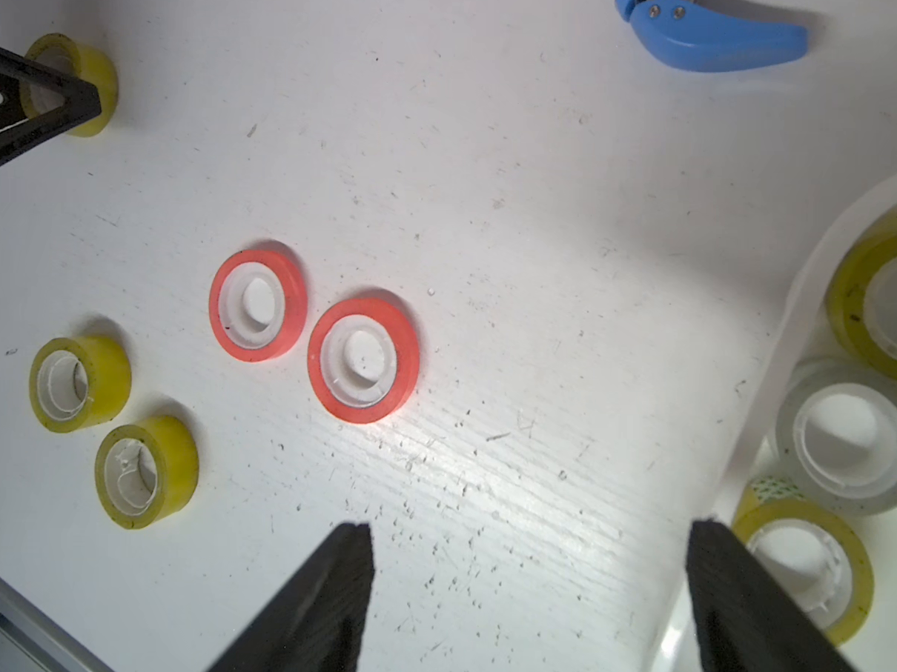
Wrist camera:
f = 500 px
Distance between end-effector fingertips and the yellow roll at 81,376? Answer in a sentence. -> The distance separating the yellow roll at 81,376 from the fingertips is 29.9 centimeters.
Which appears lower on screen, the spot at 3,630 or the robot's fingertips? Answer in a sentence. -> The spot at 3,630 is lower in the 2D image.
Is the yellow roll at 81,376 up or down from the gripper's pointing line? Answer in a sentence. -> To aim directly at the yellow roll at 81,376, the end effector must shift, in its own frame, down.
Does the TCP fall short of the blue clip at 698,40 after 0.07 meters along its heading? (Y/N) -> Y
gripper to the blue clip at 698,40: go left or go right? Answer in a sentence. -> Measured against the claw, the blue clip at 698,40 lies right.
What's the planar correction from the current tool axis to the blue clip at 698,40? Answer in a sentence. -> The in-plane displacement from the gripper axis to the blue clip at 698,40 amounts to 6.1 centimeters right and 7.5 centimeters up.
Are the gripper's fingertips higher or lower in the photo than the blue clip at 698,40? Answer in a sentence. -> In the photo, the gripper's fingertips appear lower than the blue clip at 698,40.
